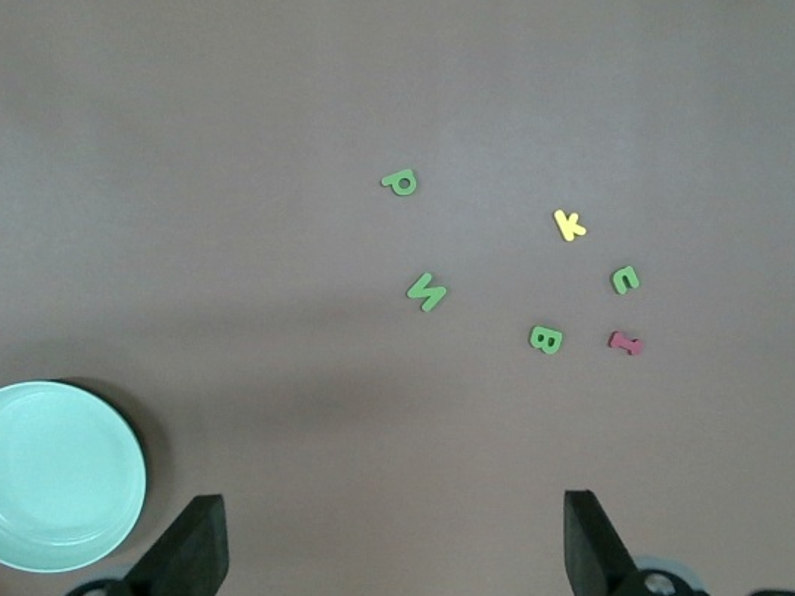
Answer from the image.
fingers to the small green letter near [403, 182] forward along the gripper's axis: 43.2 cm.
